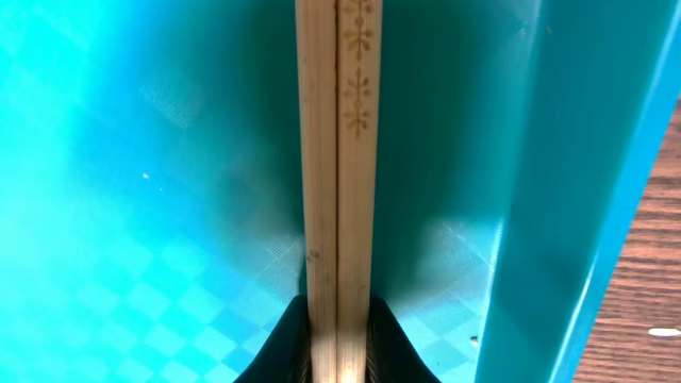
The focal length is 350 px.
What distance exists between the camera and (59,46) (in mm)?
72

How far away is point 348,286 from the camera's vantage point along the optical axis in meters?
0.077

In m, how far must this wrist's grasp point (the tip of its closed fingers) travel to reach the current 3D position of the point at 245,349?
0.033

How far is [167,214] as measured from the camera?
0.087 meters

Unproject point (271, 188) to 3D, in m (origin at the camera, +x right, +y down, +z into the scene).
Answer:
(-0.015, 0.000, 0.081)

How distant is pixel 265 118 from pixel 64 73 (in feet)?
0.149

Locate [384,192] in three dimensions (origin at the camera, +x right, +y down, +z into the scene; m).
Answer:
(0.011, 0.000, 0.081)

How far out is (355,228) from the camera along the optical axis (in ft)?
0.240

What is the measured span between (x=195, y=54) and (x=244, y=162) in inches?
0.96

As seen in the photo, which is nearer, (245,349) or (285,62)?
(285,62)

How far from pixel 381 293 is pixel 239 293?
3.9cm

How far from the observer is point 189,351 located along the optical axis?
109 millimetres

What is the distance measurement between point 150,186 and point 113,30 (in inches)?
1.38

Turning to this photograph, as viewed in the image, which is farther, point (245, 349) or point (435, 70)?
point (245, 349)

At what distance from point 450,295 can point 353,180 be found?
0.148 ft

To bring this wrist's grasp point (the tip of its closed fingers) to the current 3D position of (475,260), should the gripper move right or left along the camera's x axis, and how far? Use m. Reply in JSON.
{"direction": "right", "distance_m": 0.034}

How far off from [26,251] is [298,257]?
3.16 inches

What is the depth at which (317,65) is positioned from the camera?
63 millimetres

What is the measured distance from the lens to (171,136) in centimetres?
7.8

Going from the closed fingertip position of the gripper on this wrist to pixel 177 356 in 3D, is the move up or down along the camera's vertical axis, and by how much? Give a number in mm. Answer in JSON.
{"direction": "down", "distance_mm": 19}

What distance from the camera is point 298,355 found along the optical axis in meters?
0.065

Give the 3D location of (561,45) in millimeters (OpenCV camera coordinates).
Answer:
(41, -26, 62)

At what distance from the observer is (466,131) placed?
73 millimetres

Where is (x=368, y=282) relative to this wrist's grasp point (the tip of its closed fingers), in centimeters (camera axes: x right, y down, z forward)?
(0.7, -1.4, -1.7)

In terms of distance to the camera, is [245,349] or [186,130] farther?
[245,349]
